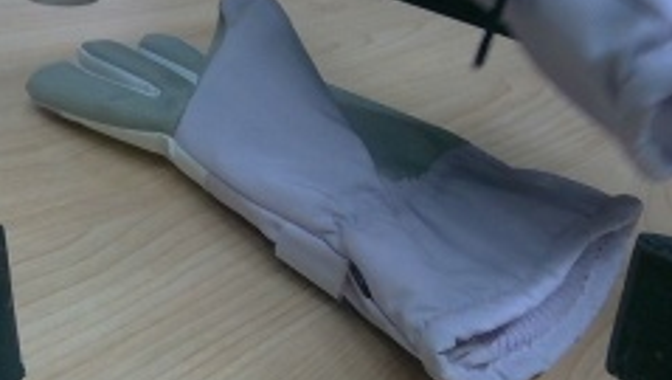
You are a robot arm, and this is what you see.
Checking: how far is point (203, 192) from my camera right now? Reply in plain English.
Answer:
Looks like 241 millimeters.
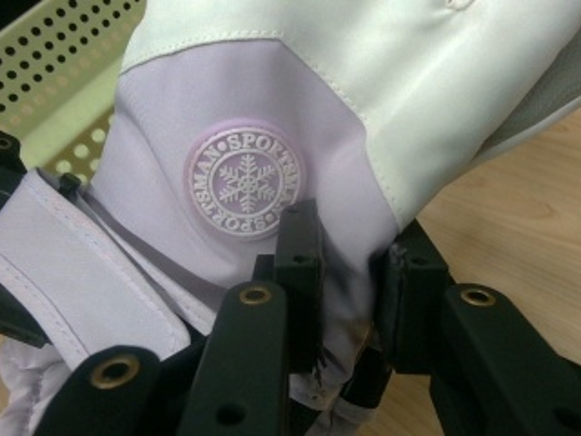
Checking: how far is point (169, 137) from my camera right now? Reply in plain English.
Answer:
Looks like 90 millimeters.
